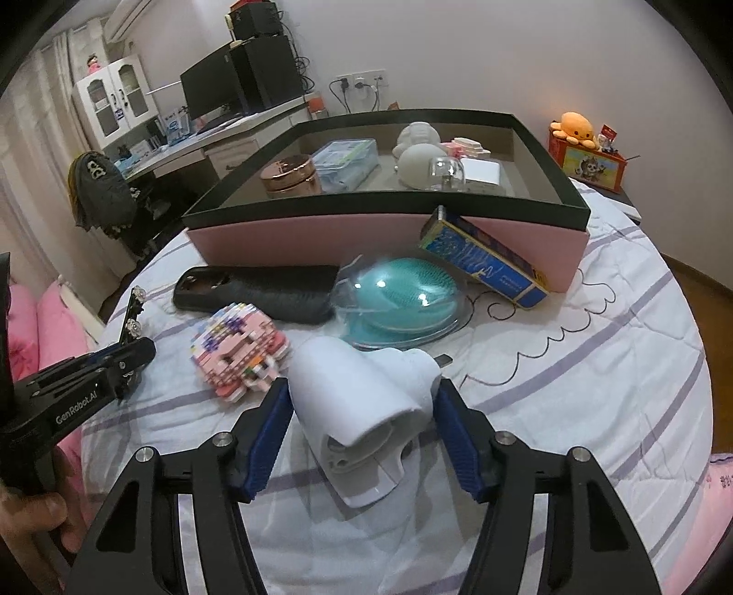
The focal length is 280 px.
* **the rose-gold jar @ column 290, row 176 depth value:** 193 mm
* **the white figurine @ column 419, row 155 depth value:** 204 mm
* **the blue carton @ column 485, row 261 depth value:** 131 mm
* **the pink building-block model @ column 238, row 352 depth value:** 138 mm
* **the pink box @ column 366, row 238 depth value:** 160 mm
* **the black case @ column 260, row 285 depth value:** 181 mm
